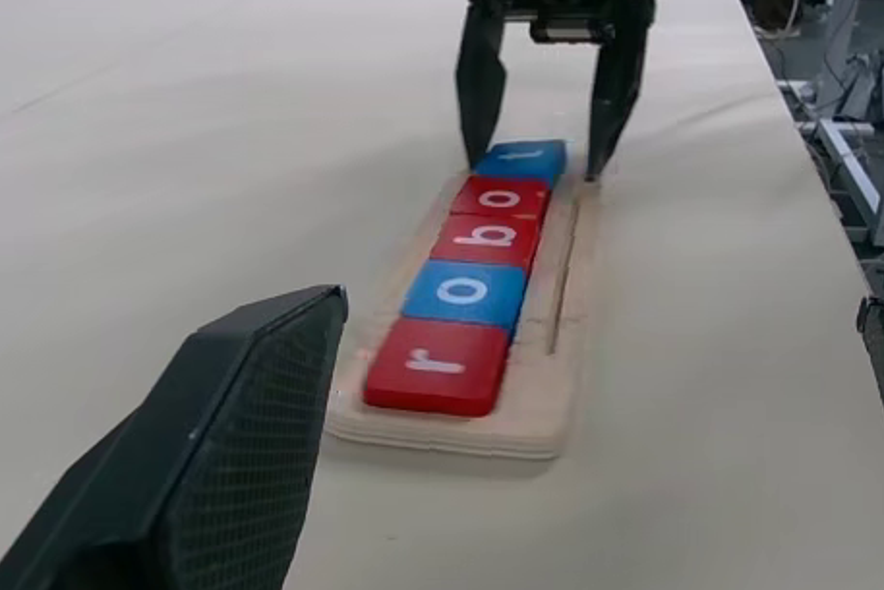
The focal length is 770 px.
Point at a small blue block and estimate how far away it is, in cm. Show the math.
Pixel: (478, 295)
Endpoints: (413, 285), (522, 301)
Span in pixels = sqrt((522 - 413)^2 + (301 - 285)^2) = 110 px
True span ≈ 3.1 cm
Distance = focal length * true span / span in pixels = 770 * 3.1 / 110 = 21.7 cm
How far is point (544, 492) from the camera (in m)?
0.174
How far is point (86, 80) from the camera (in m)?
0.418
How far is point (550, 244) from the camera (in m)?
0.240
